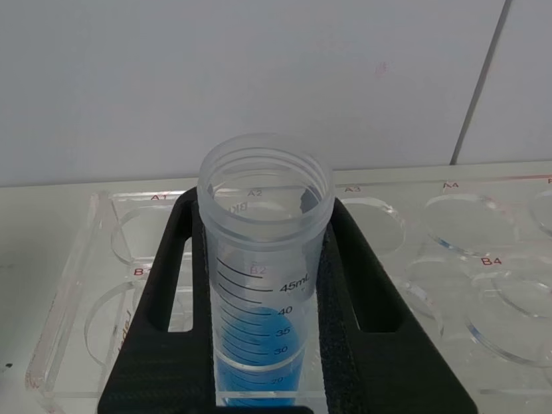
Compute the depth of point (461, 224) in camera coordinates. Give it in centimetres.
24.2
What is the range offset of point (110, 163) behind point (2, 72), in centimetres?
5.0
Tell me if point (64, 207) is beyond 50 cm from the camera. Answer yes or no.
no
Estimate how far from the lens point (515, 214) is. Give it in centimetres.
25.3
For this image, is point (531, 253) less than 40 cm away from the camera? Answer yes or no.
yes
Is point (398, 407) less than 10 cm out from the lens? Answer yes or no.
yes
